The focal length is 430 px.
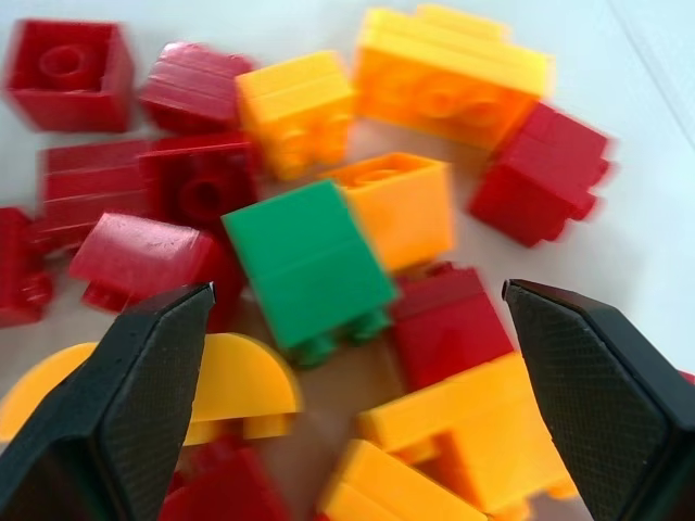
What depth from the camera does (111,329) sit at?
73 mm

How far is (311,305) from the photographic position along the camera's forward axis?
0.101 metres

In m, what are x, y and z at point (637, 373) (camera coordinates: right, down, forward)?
(0.043, 0.017, 0.062)

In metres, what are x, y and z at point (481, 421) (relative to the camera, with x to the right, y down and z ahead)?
(0.033, 0.038, 0.100)

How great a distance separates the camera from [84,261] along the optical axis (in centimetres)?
10.3

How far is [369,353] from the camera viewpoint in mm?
122

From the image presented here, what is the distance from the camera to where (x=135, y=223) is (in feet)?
0.345

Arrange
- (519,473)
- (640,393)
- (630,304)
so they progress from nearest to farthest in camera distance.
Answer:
(640,393), (519,473), (630,304)

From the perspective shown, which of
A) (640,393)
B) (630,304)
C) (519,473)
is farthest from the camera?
(630,304)

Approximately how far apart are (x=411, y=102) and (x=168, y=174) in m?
0.079

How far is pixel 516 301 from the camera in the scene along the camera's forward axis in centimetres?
9.5

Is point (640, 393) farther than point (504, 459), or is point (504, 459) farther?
point (504, 459)

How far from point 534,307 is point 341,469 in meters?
0.057

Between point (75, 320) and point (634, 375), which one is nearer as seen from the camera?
point (634, 375)

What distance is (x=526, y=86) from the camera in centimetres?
12.8

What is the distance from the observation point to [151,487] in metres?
0.068

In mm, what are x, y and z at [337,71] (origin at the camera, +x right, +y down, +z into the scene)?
(-1, -54, 122)

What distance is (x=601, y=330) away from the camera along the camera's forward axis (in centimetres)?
7.0

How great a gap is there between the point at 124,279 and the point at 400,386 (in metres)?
0.076

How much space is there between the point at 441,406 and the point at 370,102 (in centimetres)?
10.0

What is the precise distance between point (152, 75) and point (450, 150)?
0.099m

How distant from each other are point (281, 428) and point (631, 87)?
19.4cm
